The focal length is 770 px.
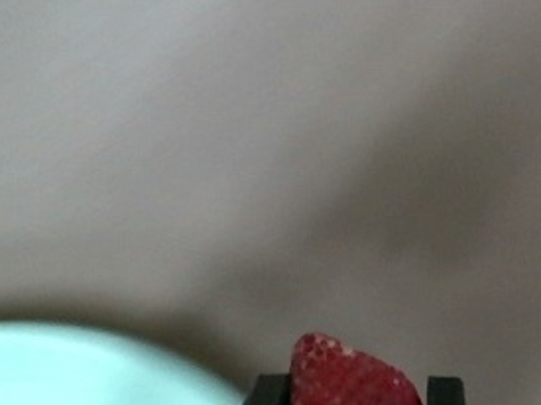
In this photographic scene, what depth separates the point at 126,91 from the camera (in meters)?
0.243

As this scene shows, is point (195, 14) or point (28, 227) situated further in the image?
point (28, 227)

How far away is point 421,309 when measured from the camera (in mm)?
257

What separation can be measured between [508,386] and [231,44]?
150mm

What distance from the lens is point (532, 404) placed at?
0.265 metres

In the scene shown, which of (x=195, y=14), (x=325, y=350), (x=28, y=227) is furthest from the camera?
(x=28, y=227)

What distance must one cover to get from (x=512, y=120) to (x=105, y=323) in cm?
14.8

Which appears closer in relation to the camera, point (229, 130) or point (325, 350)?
point (325, 350)

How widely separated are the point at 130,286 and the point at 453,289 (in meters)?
0.105

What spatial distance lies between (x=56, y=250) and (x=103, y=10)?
0.253 feet

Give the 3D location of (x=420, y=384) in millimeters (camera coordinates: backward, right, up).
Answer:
(-264, 52, -63)

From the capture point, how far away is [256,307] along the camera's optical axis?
0.851ft

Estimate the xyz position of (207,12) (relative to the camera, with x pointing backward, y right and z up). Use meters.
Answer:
(-0.235, -0.019, 0.058)

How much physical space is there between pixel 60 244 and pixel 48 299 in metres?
0.019

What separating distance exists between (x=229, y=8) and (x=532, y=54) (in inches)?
3.80

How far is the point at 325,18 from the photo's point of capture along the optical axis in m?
0.233

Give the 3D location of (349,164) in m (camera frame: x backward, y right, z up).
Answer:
(-0.245, 0.026, 0.012)

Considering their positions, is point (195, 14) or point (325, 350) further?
point (195, 14)

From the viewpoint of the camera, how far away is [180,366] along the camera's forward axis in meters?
0.245

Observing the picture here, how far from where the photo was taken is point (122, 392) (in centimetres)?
26.3

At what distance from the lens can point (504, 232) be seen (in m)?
0.249

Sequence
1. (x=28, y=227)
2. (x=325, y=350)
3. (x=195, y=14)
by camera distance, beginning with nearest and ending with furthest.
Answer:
(x=325, y=350) → (x=195, y=14) → (x=28, y=227)

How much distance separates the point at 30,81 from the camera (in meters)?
0.243
